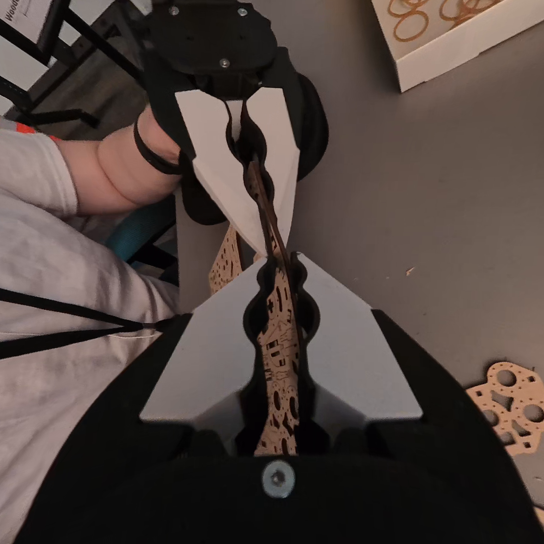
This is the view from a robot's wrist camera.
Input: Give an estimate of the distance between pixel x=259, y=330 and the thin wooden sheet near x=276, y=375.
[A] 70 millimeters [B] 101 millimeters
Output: [A]
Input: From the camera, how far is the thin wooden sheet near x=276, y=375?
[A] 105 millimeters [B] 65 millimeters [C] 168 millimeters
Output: [C]
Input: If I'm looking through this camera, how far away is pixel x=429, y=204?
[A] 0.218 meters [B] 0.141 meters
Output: [A]
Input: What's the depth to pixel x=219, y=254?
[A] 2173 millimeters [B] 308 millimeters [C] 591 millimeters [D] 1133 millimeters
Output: [B]
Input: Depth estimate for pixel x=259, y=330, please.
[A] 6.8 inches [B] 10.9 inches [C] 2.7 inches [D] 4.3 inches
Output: [D]
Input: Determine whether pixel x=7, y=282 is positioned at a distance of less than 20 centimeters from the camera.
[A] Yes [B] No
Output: [B]
